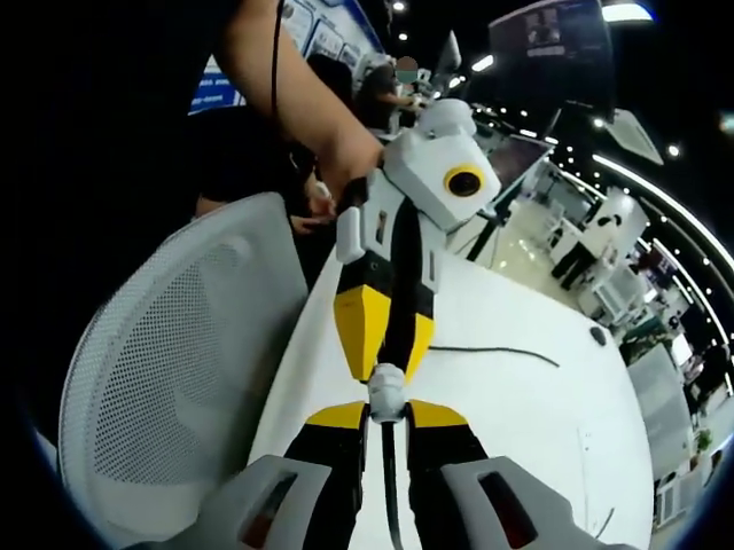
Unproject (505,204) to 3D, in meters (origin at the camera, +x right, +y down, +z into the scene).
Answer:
(0.380, -0.240, 0.625)

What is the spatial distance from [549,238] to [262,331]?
4911 millimetres

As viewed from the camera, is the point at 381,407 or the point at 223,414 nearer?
the point at 381,407

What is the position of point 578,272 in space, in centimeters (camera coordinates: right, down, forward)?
(295.5, -18.8, 266.8)

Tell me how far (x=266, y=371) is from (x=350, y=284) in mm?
222

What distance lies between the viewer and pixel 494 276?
2.011ft

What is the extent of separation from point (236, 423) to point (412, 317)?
0.791ft

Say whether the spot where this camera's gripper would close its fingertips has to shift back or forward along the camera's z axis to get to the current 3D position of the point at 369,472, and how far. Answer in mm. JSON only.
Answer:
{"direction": "forward", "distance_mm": 82}

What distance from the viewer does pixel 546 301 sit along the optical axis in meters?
0.632

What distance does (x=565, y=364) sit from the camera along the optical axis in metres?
0.446

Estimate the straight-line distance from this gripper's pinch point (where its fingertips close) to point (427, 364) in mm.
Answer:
235

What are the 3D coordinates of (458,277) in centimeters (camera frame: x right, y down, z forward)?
(18.7, -1.6, 54.2)

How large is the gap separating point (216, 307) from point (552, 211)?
525.1 centimetres

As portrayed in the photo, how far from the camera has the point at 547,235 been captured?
3.731m

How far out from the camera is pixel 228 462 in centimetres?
18.5

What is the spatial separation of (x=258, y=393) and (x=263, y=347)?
0.060m

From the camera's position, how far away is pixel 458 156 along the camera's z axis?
125 mm

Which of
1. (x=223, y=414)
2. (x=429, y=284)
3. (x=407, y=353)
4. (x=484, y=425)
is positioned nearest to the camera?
(x=407, y=353)

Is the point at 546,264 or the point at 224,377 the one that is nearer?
the point at 224,377

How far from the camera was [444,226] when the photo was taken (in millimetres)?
173

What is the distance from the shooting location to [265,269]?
28.5 cm

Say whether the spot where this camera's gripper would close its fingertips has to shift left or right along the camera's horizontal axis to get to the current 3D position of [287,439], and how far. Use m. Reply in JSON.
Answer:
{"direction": "left", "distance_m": 0.101}

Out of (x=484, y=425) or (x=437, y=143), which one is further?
(x=484, y=425)

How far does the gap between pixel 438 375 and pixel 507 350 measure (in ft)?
0.616

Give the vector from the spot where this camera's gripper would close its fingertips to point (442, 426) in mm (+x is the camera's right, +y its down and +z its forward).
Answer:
(20, -8, -48)

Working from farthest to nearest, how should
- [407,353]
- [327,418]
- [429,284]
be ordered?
[429,284] > [407,353] > [327,418]

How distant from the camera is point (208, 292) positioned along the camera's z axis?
205 millimetres
